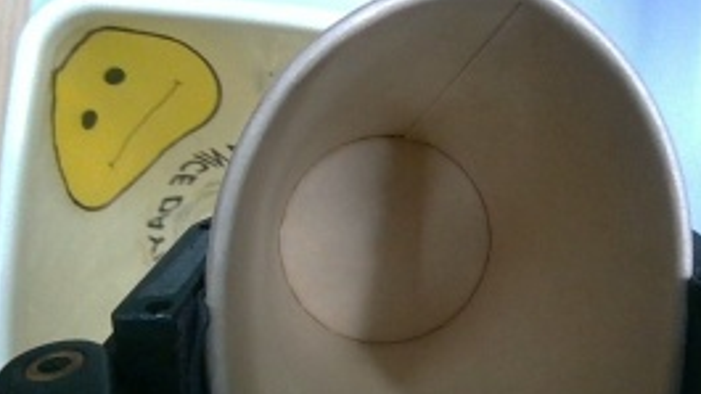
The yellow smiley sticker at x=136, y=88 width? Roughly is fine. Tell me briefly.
The true width of the yellow smiley sticker at x=136, y=88 is 3 in.
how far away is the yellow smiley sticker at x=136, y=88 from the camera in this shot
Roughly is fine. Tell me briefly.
The yellow smiley sticker at x=136, y=88 is at a depth of 9 in.
